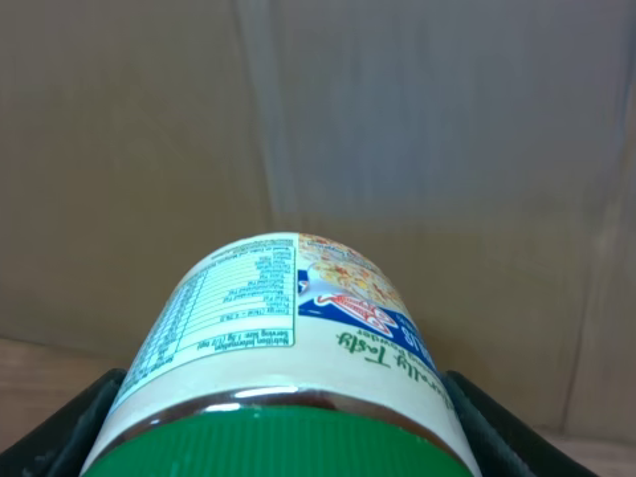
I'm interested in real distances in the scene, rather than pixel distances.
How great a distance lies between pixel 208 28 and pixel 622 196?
0.18 m

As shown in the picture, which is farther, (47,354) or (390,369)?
(47,354)

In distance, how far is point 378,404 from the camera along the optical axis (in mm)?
65

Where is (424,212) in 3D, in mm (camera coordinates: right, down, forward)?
(48, -12, 197)

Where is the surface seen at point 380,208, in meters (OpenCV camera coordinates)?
(0.029, -0.014, 0.203)

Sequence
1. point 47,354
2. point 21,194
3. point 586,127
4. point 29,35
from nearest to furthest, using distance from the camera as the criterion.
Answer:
point 586,127 < point 29,35 < point 21,194 < point 47,354

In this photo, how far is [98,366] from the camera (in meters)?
0.31

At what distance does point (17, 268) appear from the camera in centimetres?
31.2

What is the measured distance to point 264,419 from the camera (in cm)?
5.9

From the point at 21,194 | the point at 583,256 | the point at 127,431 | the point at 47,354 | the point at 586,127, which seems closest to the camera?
the point at 127,431

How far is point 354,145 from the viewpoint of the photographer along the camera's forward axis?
0.632 ft

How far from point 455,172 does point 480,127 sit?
0.068ft

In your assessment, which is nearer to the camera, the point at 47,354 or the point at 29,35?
the point at 29,35

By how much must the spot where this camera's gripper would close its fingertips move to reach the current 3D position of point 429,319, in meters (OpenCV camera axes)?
(0.062, 0.007, 0.129)

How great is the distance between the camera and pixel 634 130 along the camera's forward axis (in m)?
0.16

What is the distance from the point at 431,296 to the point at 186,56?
0.539ft

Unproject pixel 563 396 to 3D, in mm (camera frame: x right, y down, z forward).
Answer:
(122, 79, 218)

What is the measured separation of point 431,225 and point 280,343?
143 millimetres

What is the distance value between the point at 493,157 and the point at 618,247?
62 mm

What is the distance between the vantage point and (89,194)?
0.836ft

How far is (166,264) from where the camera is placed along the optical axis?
262 mm

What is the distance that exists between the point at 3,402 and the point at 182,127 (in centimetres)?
23.8

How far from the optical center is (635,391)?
205mm

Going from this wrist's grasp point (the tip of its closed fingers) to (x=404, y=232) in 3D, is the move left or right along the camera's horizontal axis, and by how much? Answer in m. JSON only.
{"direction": "right", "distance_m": 0.046}

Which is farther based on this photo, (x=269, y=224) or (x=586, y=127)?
(x=269, y=224)

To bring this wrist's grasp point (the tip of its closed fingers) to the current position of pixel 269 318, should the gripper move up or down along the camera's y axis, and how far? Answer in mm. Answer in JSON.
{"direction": "up", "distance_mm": 20}

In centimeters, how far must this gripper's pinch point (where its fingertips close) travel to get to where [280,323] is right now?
2.8
